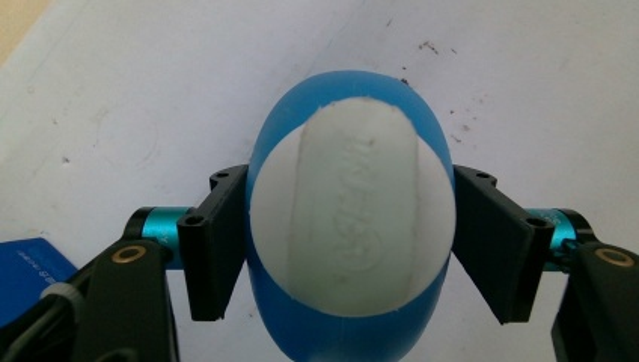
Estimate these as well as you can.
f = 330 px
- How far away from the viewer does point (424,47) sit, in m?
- It's about 0.239 m away.
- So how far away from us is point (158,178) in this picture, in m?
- Point (158,178) sits about 0.250 m away.
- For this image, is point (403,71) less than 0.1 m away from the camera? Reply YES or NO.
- NO
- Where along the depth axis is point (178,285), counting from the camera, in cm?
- About 24.5 cm from the camera.
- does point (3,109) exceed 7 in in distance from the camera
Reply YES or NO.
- YES
